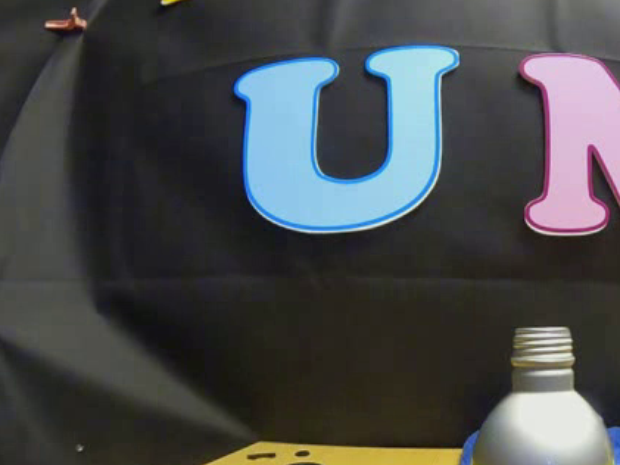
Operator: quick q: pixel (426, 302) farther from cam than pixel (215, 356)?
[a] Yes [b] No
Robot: b
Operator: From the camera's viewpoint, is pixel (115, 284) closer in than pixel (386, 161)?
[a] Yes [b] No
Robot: b
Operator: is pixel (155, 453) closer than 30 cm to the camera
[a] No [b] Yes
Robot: a
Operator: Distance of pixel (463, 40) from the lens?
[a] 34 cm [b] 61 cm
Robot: b
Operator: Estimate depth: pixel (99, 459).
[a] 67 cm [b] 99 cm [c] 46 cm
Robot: a
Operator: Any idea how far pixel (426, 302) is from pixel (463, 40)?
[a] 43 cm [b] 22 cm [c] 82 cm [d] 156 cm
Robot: a
